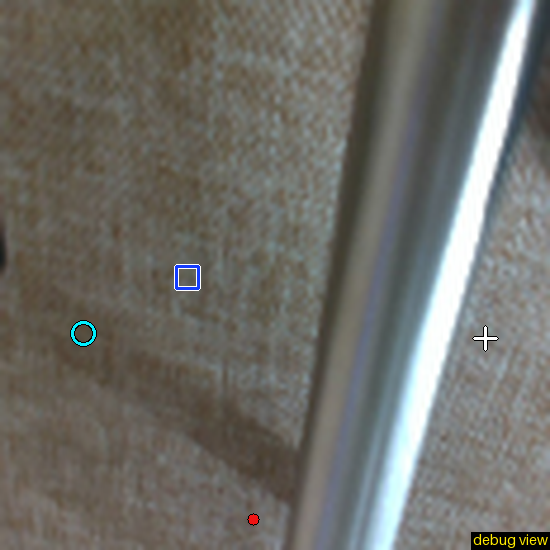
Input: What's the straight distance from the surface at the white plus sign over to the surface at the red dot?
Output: Best guess: 5.0 cm.
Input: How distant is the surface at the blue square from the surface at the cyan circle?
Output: The distance is about 2.0 cm.
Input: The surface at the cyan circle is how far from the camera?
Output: I'd say 9.4 cm.
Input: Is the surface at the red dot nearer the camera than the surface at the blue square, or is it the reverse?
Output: the surface at the blue square
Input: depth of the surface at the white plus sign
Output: It's about 8.8 cm away.
